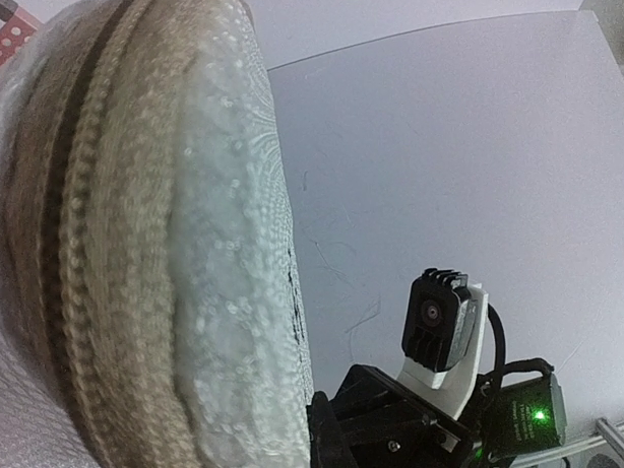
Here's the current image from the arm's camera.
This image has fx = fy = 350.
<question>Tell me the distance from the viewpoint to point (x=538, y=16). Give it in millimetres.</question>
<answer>622 millimetres</answer>
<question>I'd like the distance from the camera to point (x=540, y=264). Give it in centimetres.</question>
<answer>63.2 centimetres</answer>
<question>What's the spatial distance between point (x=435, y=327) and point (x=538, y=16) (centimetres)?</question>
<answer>89.7 centimetres</answer>
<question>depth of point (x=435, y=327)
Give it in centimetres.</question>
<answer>17.6 centimetres</answer>
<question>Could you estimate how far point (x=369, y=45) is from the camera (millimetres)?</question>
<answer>732 millimetres</answer>
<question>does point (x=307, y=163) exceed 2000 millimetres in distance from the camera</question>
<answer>no</answer>
